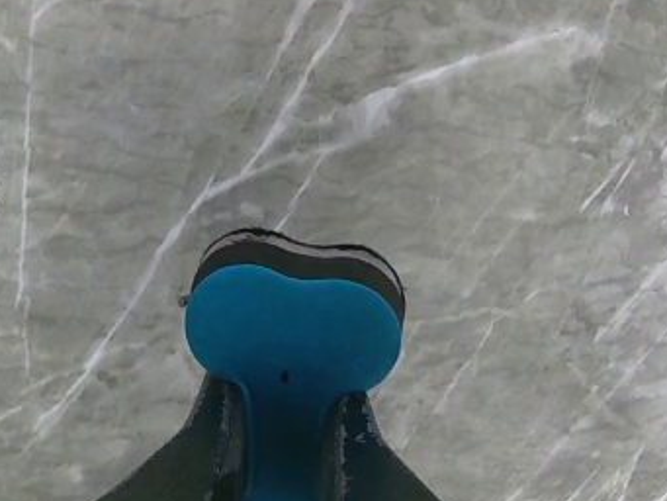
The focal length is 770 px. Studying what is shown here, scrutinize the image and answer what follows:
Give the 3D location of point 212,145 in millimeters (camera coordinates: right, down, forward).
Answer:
(-40, -34, 257)

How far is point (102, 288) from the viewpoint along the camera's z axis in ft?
0.856

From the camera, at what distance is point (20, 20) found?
0.747 feet

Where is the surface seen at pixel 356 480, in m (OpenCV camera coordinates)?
(0.003, 0.028, 0.093)

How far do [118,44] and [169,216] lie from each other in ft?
0.187

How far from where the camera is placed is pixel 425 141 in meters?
0.279

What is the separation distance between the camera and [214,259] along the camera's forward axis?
5.06 inches

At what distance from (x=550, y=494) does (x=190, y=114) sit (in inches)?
9.61

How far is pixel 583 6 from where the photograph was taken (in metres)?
0.281

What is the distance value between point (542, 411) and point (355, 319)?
242mm

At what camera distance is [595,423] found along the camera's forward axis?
35.2cm

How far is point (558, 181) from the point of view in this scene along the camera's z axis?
0.302m

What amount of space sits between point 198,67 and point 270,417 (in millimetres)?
151

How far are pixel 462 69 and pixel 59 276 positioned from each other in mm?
156

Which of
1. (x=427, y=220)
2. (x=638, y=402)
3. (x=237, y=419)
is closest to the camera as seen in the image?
(x=237, y=419)

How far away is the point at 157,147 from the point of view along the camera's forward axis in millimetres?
252

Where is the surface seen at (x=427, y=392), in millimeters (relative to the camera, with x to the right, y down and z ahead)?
(39, 59, 317)

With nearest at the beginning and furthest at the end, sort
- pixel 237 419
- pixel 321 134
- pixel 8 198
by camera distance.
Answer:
pixel 237 419
pixel 8 198
pixel 321 134

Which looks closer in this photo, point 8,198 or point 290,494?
point 290,494

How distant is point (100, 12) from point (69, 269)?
0.083 m

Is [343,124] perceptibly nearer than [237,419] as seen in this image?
No

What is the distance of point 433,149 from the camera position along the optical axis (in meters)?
0.282

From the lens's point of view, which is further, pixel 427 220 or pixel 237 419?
pixel 427 220
